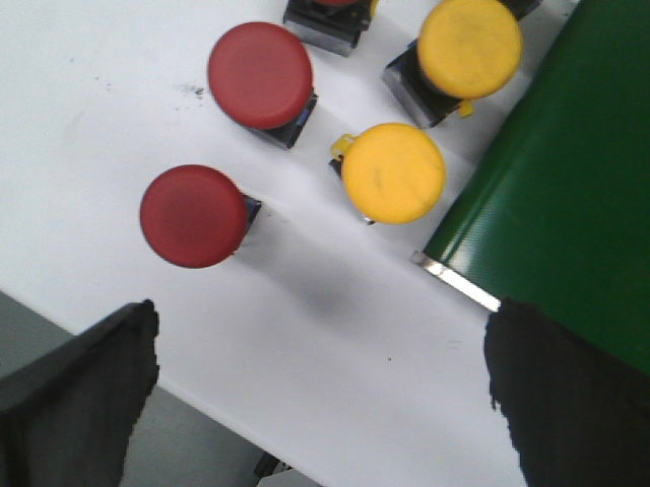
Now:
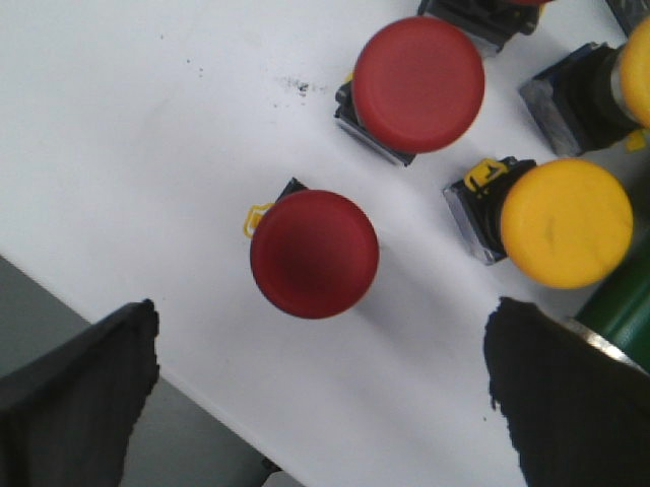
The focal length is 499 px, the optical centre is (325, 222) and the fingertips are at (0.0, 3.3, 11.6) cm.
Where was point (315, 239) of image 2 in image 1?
[190, 202]
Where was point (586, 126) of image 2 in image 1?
[425, 101]
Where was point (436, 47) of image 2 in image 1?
[266, 44]
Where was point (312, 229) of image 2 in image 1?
[186, 194]
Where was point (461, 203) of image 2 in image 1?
[336, 173]
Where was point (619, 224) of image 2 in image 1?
[430, 168]
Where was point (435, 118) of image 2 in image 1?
[274, 98]
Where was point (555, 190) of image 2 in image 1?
[377, 146]
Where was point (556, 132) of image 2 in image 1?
[413, 110]
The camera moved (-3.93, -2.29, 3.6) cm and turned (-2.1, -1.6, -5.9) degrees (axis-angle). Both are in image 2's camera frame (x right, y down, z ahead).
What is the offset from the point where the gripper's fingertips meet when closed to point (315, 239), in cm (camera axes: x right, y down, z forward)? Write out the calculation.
Match in image 1: (190, 202)
Lens distortion: small
With the camera's turn undone = (190, 202) rotated by (2.1, 1.6, 5.9) degrees = (208, 171)
Disparity in x = 208 - 315 = -107 px
Pixels from centre = 208 - 325 = -117 px
Depth = (focal length * move right - pixels from centre * move ahead) / disparity = (499 * (-3.93) - (-117) * 3.6) / (-107) = (-1961.07 - (-421.2)) / (-107) = -1539.87 / (-107) = 14.4 cm
Right of the camera = (x - centre x) * depth / focal length = (315 - 325) * 14.4 / 499 = -0.3 cm
Down from the camera = (y - centre y) * depth / focal length = (239 - 222) * 14.4 / 499 = 0.5 cm
From the fingertips = (right, down, depth) - fingertips = (-0.3, 0.5, 14.4) - (0.0, 3.3, 11.6) = (-0.3, -2.8, 2.8) cm
Would closing now pinch that exact spot? no
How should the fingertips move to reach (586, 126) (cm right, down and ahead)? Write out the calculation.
Match in image 1: (425, 101)
Lens distortion: small
With the camera's turn undone = (425, 101) rotated by (2.1, 1.6, 5.9) degrees = (454, 93)
Disparity in x = 454 - 586 = -132 px
Pixels from centre = 454 - 325 = 129 px
Depth = (focal length * move right - pixels from centre * move ahead) / disparity = (499 * (-3.93) - 129 * 3.6) / (-132) = (-1961.07 - 464.4) / (-132) = -2425.47 / (-132) = 18.4 cm
Right of the camera ~ 9.5 cm
Down from the camera ~ -3.5 cm
From the fingertips = (right, down, depth) - fingertips = (9.5, -3.5, 18.4) - (0.0, 3.3, 11.6) = (9.5, -6.8, 6.8) cm
Would closing now pinch that exact spot? no
